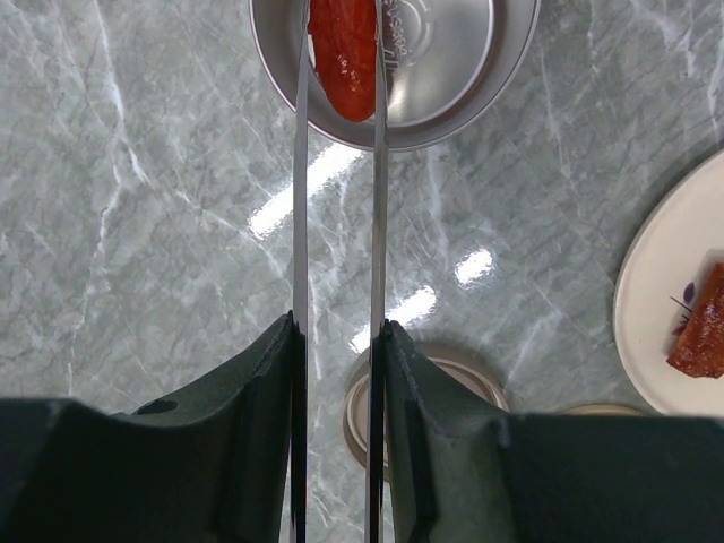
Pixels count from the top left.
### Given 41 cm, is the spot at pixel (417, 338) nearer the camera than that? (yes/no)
Yes.

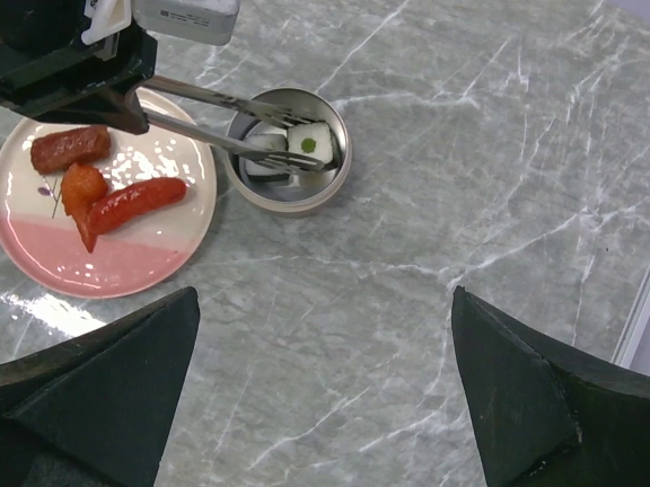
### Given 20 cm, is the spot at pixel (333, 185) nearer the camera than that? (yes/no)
No.

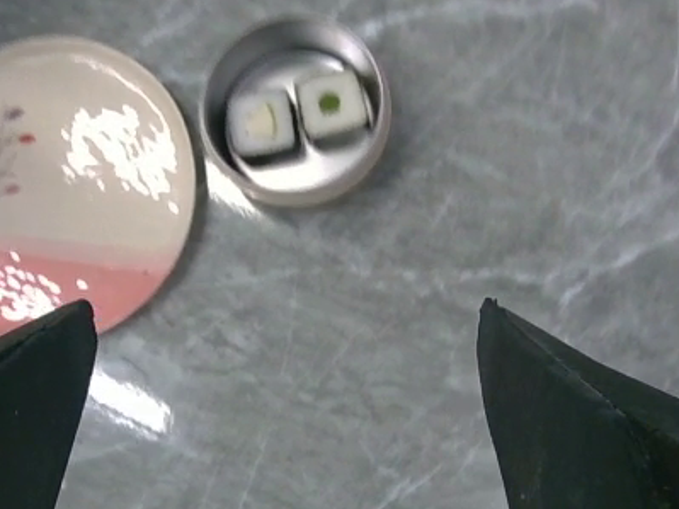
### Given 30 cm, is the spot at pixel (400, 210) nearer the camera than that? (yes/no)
No.

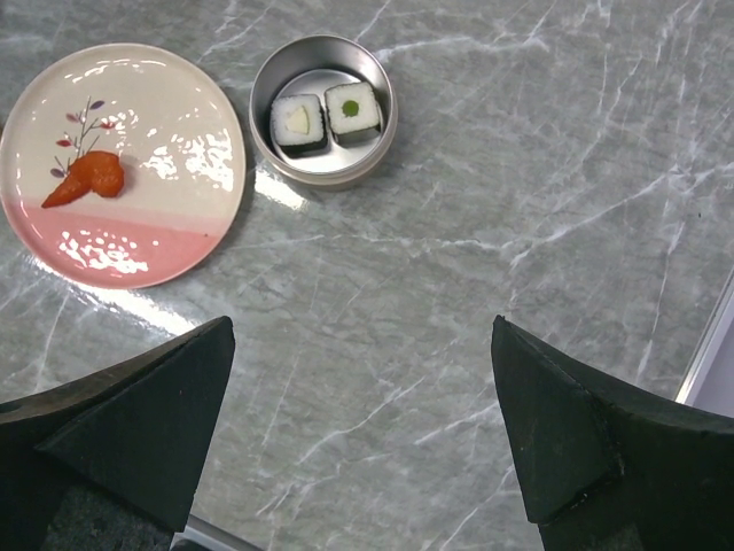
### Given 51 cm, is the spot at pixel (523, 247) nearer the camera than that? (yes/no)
Yes.

